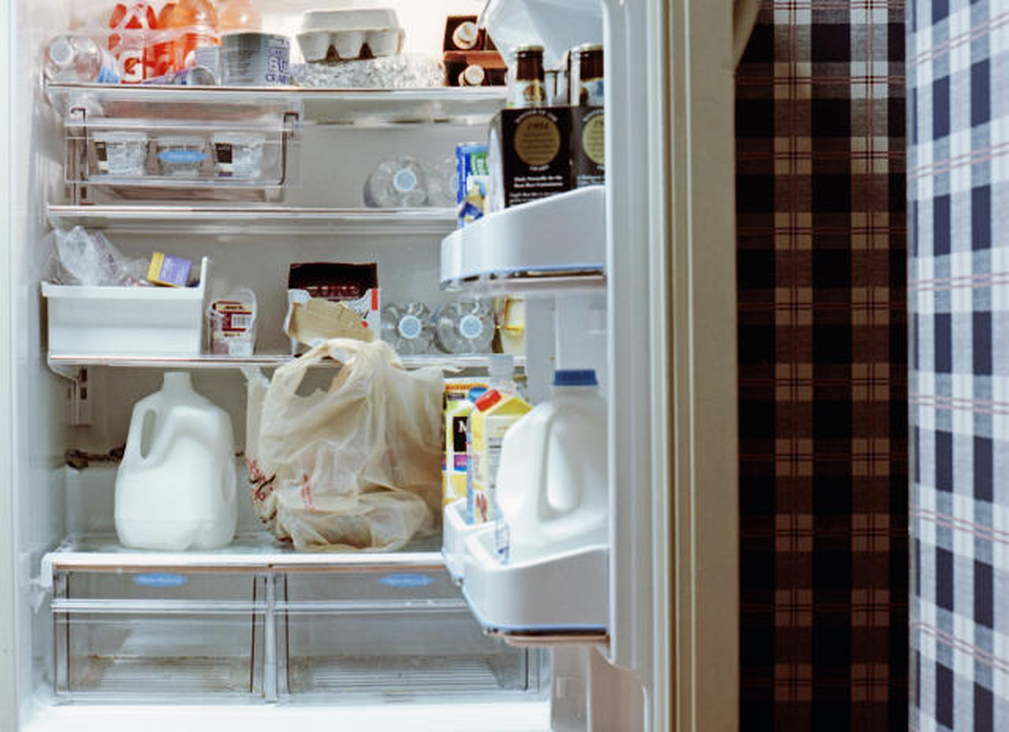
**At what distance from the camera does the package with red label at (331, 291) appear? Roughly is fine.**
About 300 centimeters from the camera.

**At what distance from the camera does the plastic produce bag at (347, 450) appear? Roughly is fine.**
About 279 centimeters from the camera.

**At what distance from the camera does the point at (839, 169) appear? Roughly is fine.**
About 187 centimeters from the camera.

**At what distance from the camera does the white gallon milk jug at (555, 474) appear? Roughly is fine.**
About 194 centimeters from the camera.

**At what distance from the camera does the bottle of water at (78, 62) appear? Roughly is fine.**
About 284 centimeters from the camera.

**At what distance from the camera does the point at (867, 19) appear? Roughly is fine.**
About 188 centimeters from the camera.

